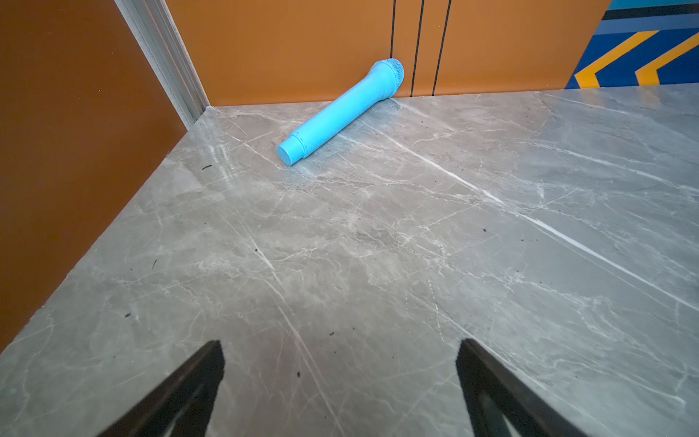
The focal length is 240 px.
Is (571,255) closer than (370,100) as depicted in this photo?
Yes

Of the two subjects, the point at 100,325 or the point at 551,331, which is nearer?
the point at 551,331

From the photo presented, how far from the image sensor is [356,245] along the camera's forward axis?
8.36 inches

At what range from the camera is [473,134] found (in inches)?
11.92

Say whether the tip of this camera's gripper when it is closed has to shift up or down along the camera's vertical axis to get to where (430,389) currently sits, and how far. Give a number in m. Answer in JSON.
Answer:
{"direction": "down", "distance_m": 0.045}

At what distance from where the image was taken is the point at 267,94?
1.403 ft

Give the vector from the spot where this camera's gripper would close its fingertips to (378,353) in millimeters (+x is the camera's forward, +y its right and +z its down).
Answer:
(64, 25, 33)

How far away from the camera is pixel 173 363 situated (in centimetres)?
16.4

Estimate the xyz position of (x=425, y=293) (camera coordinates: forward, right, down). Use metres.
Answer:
(0.180, 0.063, 0.055)

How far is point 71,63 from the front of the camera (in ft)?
0.886

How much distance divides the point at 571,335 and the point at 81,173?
472 mm

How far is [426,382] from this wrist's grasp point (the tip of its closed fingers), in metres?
0.086

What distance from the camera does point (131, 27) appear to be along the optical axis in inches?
13.13

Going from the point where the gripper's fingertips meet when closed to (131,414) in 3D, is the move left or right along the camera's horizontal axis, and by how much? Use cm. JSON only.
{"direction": "left", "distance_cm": 5.2}

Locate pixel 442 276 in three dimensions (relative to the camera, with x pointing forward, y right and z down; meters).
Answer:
(0.188, 0.078, 0.045)

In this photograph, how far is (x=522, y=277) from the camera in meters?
0.182

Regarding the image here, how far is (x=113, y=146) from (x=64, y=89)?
2.65 inches

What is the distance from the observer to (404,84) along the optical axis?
1.320ft

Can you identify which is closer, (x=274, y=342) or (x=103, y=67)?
(x=274, y=342)

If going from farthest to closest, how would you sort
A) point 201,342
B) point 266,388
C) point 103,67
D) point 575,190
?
1. point 103,67
2. point 575,190
3. point 201,342
4. point 266,388

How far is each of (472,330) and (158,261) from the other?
25.9 cm

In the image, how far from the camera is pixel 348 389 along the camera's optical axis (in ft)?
0.484

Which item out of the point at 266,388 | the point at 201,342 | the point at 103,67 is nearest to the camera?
the point at 266,388

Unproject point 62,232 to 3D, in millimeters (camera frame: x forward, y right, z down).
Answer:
(260, -296, 18)

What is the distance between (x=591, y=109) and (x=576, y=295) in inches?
11.16

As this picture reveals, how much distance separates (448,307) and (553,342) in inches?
2.46

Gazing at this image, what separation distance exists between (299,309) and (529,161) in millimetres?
275
